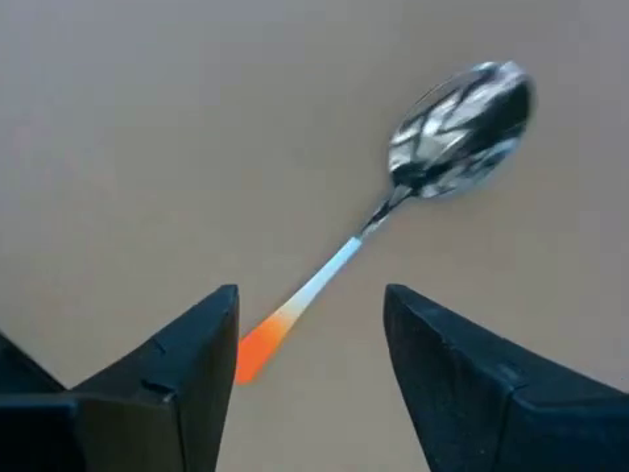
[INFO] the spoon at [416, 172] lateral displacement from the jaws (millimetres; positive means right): 40
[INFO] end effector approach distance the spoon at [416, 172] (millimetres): 63
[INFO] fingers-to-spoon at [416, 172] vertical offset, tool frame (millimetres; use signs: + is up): 22
